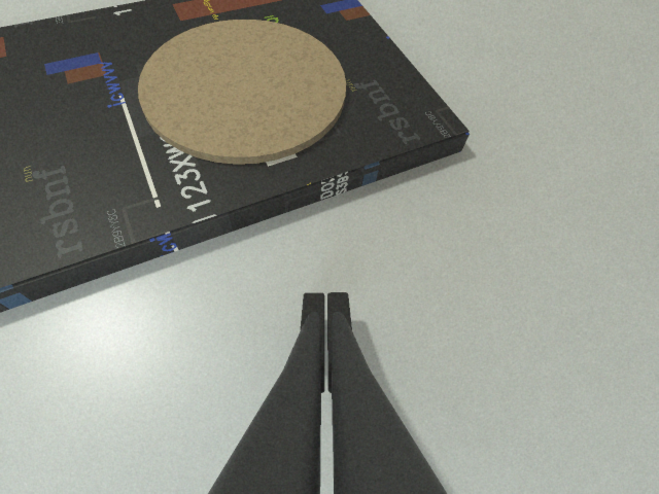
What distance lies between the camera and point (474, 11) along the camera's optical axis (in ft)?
0.816

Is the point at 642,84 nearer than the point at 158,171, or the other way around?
the point at 158,171

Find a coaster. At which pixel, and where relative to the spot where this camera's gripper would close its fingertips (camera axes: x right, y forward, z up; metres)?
[242, 91], offset (-0.036, 0.040, 0.087)

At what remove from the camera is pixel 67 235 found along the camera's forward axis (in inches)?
5.64

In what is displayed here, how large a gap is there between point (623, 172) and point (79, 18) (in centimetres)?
26.9

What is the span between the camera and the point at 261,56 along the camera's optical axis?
191 millimetres

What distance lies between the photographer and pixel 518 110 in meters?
0.207

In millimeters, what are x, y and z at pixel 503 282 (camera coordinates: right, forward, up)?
(66, 158, -14)

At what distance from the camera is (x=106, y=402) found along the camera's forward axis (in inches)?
5.06

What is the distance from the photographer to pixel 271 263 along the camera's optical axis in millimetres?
156

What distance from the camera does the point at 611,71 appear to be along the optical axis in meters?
0.228

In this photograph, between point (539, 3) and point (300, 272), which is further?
point (539, 3)

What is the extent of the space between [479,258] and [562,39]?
16.5 cm

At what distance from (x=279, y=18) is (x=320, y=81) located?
5.7cm

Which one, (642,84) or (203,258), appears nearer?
(203,258)

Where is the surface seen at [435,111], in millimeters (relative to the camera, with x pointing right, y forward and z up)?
(47, 186, 60)

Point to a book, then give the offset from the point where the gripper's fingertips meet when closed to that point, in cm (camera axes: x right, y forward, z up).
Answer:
[152,192], offset (-6.4, 1.5, 4.0)

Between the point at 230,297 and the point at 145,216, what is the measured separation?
4.2 centimetres

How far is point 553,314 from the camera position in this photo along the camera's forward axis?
0.153m
